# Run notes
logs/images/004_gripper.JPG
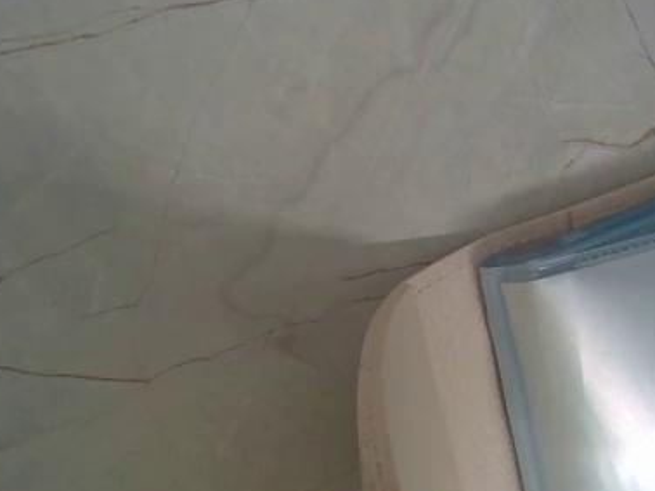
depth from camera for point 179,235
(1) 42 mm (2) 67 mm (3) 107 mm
(3) 107 mm
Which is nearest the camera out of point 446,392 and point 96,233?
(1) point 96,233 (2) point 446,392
(1) point 96,233
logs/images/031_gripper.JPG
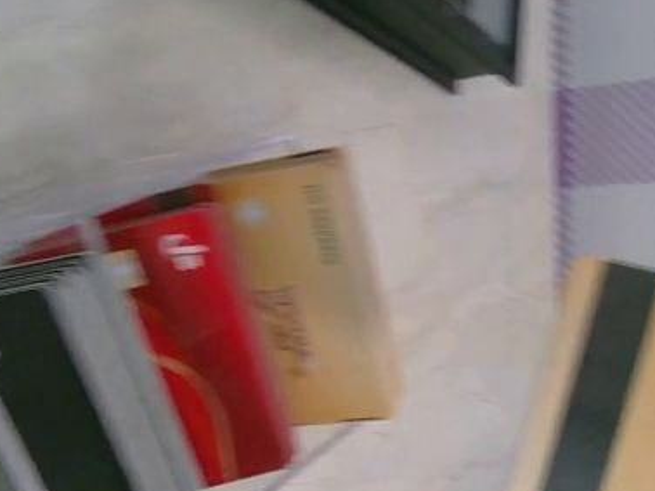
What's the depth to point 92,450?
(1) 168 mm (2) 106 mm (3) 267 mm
(1) 168 mm
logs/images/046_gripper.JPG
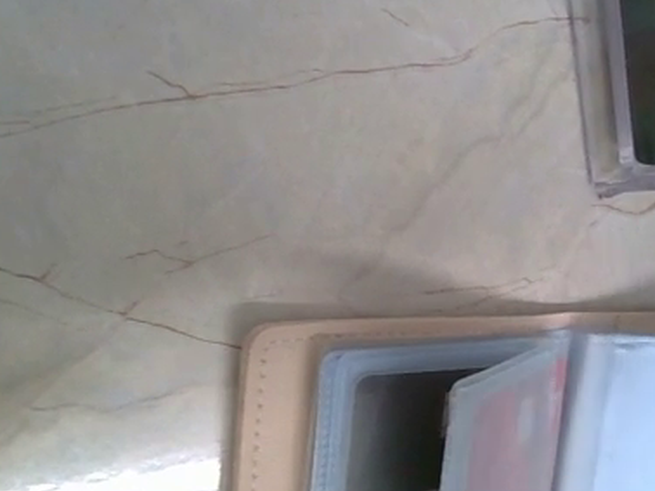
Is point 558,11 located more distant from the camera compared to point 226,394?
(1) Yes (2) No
(1) Yes
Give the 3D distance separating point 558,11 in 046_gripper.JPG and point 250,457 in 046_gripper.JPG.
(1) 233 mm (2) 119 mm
(2) 119 mm
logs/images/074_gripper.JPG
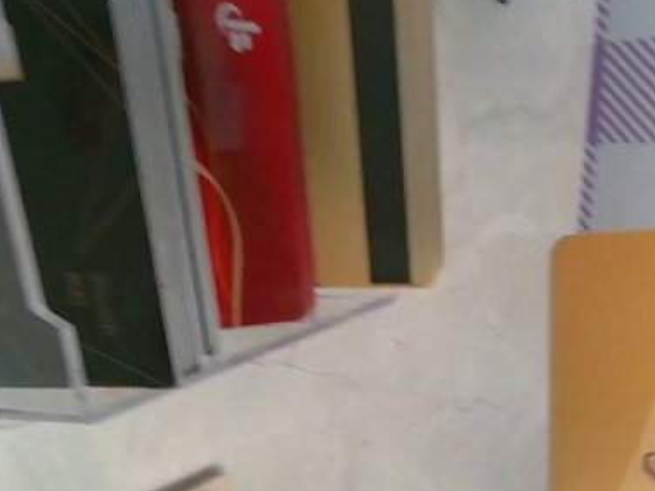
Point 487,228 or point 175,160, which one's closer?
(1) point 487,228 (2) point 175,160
(2) point 175,160
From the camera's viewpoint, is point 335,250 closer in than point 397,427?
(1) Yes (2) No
(1) Yes
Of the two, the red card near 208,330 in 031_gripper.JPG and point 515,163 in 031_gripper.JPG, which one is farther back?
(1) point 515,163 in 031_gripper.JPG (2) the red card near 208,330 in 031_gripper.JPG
(1) point 515,163 in 031_gripper.JPG
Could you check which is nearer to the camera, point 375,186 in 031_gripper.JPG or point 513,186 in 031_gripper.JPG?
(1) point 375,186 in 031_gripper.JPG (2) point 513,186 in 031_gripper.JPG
(1) point 375,186 in 031_gripper.JPG
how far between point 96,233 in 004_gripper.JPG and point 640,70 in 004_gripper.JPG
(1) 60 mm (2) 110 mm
(2) 110 mm
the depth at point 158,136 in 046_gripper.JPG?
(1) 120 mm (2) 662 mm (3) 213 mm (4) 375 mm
(1) 120 mm
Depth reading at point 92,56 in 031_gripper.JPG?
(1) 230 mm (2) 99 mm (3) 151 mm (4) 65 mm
(1) 230 mm
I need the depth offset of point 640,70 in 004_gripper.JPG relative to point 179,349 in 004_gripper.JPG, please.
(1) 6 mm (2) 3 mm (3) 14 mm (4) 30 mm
(4) 30 mm
